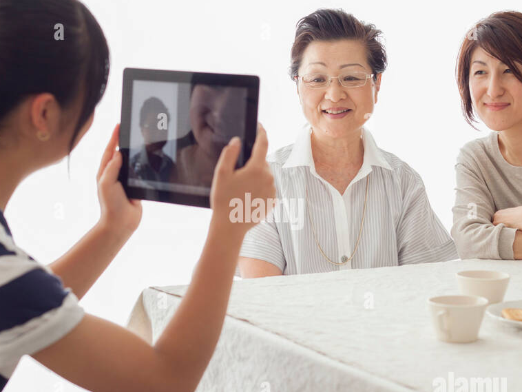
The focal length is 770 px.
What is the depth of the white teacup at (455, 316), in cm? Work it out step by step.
Edge pixels: (429, 304), (488, 304)
Real size ≈ 7.1 cm
Size in the image = 488 − 429 = 59 px
Distance = focal length × real size / size in the image = 770 × 7.1 / 59 = 92.7 cm
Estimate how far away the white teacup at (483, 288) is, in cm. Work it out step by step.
Edge pixels: (456, 275), (507, 288)
Real size ≈ 7.5 cm
Size in the image = √((507 − 456)² + (288 − 275)²) = 53 px
Distance = focal length × real size / size in the image = 770 × 7.5 / 53 = 109.0 cm
